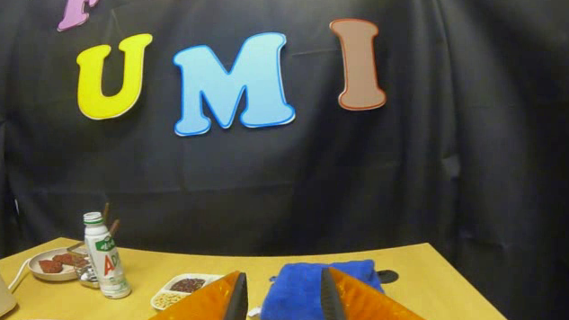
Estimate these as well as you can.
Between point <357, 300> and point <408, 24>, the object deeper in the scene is point <408, 24>.
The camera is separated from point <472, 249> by 25.9 in.
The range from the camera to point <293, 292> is 15.8 in.
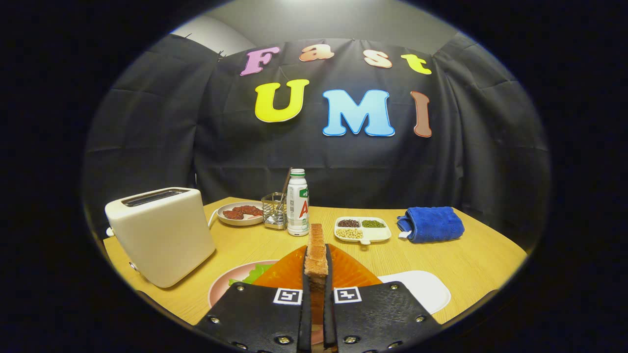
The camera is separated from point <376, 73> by 26.4 in.
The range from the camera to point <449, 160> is 26.2 in.
